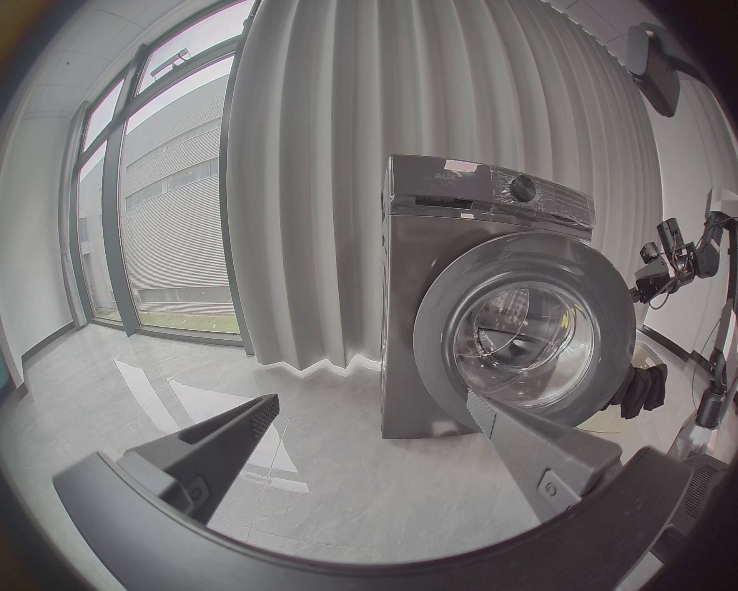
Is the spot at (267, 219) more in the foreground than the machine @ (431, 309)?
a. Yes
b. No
b
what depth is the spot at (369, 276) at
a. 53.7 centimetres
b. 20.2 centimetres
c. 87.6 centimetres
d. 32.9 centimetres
c
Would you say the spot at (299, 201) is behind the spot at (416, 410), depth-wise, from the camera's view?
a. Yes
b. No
a
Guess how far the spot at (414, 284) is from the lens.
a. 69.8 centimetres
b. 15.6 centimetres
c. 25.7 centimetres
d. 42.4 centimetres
d
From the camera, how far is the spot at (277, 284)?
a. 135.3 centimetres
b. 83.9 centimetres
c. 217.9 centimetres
b
